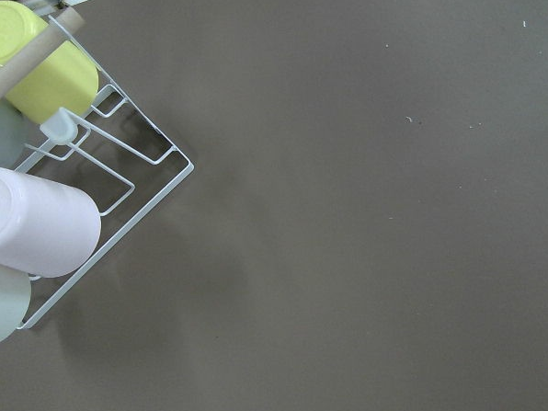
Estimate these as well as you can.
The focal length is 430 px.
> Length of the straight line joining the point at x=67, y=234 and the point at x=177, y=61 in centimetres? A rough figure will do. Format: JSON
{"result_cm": 25}
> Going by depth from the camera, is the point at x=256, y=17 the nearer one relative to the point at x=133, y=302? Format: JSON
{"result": false}
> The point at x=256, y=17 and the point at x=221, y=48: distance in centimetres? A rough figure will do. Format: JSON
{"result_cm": 5}
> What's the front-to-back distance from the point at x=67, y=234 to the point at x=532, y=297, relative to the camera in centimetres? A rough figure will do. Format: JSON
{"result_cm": 7}
